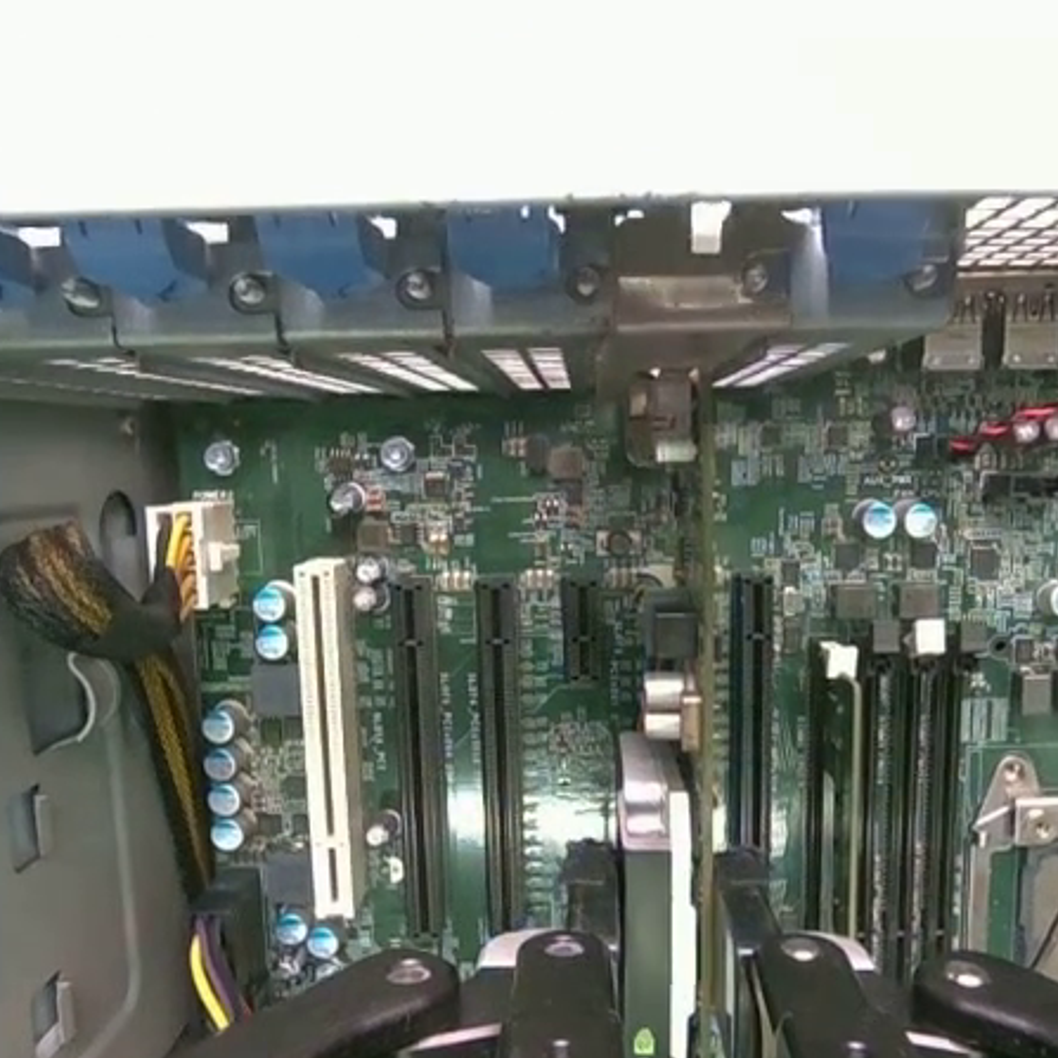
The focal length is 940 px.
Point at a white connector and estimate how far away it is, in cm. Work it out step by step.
Position in the image: (320, 581)
Edge pixels: (321, 559), (340, 913)
Size in pixels = sqrt((340 - 321)^2 + (913 - 559)^2) = 355 px
Actual size ≈ 8.6 cm
Depth = focal length * actual size / size in pixels = 940 * 8.6 / 355 = 22.8 cm
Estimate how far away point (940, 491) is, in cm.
22.6
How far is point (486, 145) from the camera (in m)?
0.071
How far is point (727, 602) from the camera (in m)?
0.227
